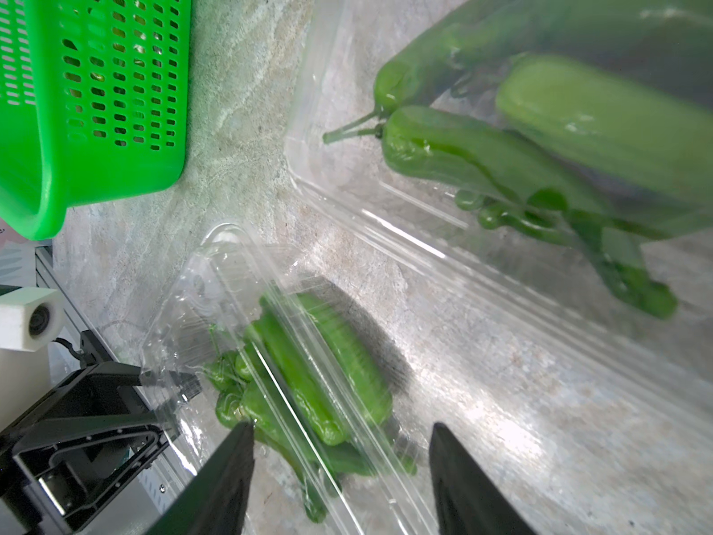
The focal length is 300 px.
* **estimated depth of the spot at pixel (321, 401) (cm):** 15.4
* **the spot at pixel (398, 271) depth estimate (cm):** 16.7
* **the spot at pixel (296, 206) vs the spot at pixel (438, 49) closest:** spot at pixel (438, 49)
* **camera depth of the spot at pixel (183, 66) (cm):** 21.7
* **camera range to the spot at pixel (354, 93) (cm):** 16.5
